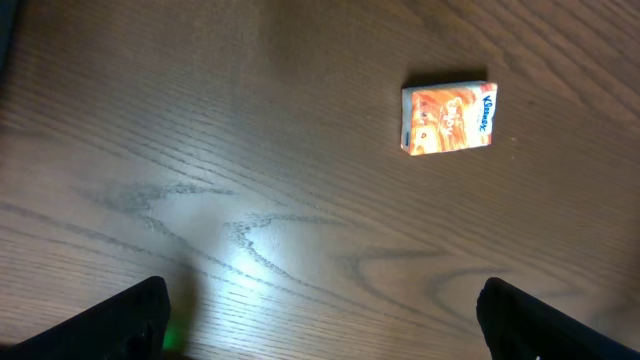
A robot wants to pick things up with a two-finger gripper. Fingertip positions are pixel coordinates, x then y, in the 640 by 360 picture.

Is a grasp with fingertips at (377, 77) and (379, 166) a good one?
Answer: No

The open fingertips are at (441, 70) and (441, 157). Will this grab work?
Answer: Yes

